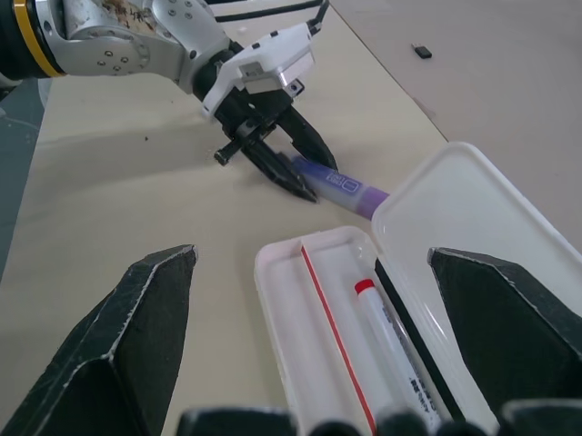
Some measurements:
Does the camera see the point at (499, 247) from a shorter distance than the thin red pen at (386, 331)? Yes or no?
Yes.

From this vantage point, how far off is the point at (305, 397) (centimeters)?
20.6 centimeters.

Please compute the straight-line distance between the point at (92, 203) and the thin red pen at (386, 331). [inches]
9.8 inches.

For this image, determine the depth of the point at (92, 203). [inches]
11.7 inches.

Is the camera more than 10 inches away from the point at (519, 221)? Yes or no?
No.

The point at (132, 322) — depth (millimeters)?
63 millimeters.

